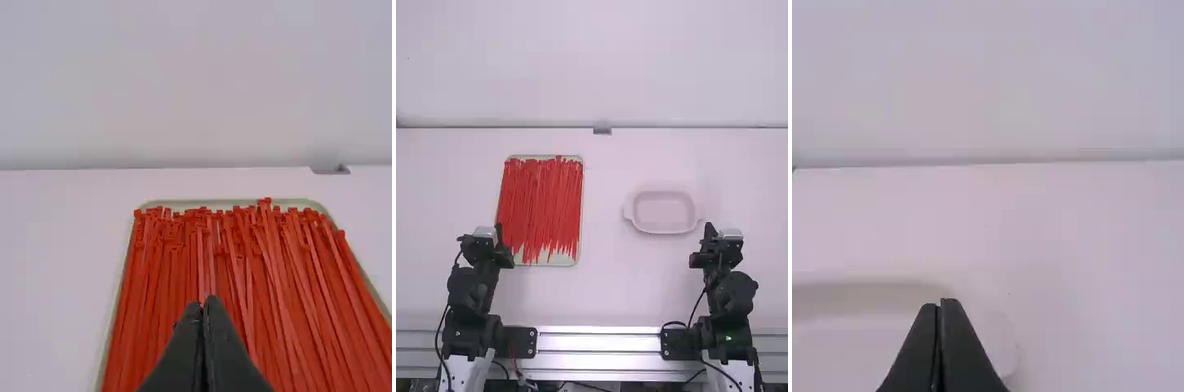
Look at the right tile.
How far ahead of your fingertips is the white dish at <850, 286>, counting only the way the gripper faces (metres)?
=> 0.188 m
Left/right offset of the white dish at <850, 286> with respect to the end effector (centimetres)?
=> left by 7.9 cm
